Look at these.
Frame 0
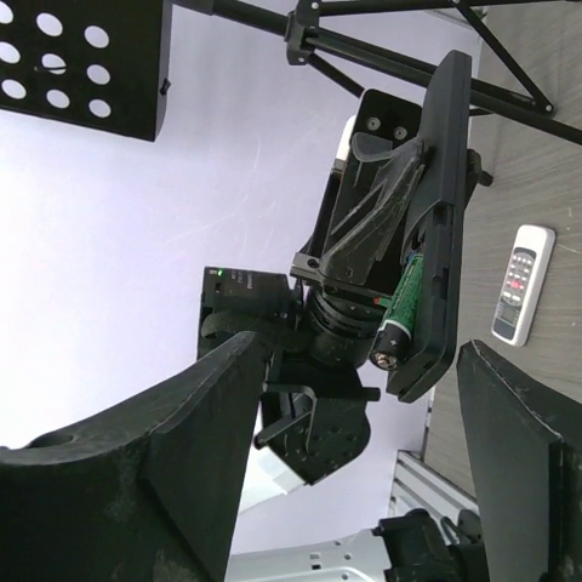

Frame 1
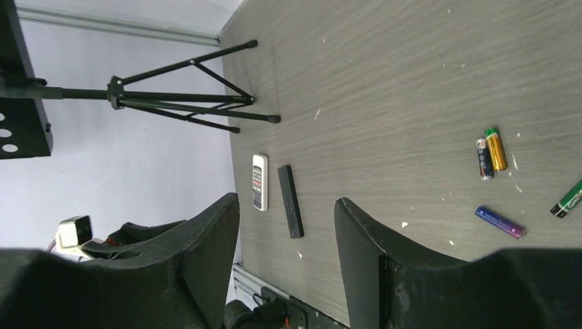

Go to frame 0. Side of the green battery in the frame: right.
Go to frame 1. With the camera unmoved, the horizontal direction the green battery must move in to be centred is left.
